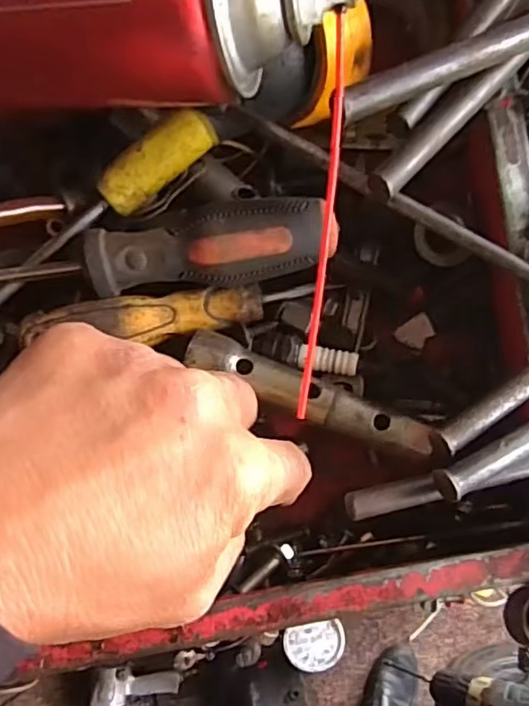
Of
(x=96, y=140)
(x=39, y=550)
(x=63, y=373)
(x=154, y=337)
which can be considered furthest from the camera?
(x=96, y=140)

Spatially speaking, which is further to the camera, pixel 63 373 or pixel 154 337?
pixel 154 337

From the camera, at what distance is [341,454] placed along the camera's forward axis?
26.2 centimetres

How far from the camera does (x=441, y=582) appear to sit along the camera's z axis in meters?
0.20

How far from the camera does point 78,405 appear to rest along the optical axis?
172 millimetres

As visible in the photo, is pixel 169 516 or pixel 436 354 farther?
pixel 436 354

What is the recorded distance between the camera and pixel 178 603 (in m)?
0.17

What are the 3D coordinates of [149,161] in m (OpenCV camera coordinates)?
(-0.042, -0.069, 0.241)

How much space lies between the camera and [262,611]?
0.645ft

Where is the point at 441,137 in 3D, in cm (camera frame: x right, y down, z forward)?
(5.8, -6.7, 20.2)

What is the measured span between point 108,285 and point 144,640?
0.429 ft

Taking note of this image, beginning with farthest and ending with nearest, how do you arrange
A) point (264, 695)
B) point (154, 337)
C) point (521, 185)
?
1. point (264, 695)
2. point (154, 337)
3. point (521, 185)

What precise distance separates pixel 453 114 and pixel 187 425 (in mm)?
134

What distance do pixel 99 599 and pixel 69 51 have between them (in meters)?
0.26

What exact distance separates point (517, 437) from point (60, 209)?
0.633 feet

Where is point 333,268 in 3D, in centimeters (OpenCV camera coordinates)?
(3.0, -3.4, 25.9)

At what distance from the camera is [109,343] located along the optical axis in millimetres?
187

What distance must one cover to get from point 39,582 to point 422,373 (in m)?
0.18

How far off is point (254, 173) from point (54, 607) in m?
0.20

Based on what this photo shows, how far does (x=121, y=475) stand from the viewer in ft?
0.53

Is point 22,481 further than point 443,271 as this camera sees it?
No

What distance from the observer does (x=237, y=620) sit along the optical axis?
196 mm

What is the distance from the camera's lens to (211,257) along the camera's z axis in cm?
22.8
